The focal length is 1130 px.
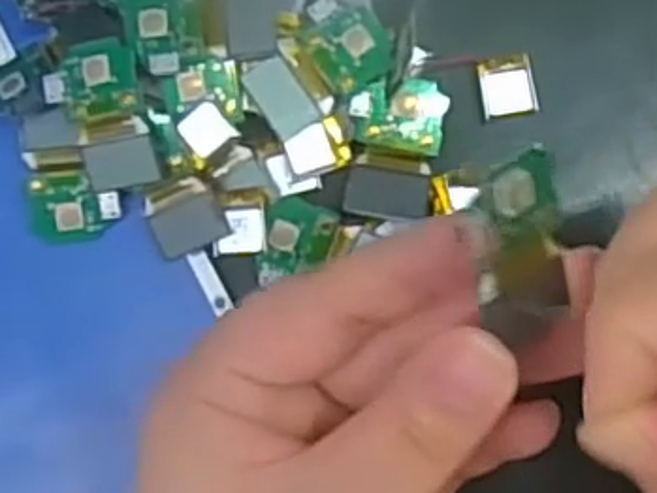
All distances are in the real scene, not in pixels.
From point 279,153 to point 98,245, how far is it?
5.6cm

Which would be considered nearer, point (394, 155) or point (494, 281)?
point (494, 281)

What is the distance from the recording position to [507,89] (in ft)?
0.989

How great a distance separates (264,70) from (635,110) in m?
0.100

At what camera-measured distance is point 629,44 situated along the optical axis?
0.989ft

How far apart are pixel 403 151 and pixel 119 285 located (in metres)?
0.085

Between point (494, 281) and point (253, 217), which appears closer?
point (494, 281)

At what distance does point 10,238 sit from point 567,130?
154 millimetres

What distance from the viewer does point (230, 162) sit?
300 millimetres

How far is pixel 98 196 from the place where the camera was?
0.301m

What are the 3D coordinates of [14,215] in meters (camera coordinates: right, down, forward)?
(-0.086, -0.009, 0.309)

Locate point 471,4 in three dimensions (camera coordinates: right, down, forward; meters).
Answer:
(0.039, -0.066, 0.305)

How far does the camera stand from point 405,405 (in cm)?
20.9

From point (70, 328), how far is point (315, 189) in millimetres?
77

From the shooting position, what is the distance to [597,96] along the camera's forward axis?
30.1 centimetres

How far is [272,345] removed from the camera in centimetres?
22.9

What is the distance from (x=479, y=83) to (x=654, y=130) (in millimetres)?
48

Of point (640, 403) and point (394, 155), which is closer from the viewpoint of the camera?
point (640, 403)

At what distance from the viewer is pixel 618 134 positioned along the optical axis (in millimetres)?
300

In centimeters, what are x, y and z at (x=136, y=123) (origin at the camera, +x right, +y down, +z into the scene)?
(-5.0, -3.2, 29.2)

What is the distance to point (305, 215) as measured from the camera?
0.301 meters
